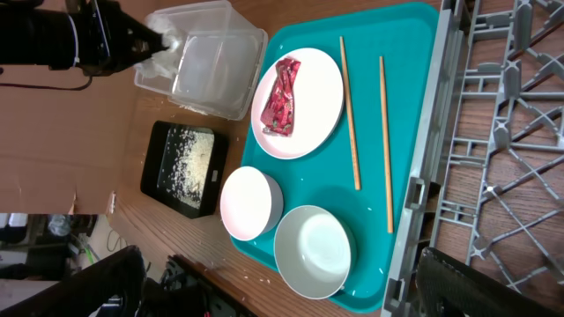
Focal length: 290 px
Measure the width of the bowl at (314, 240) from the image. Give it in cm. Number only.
11.1

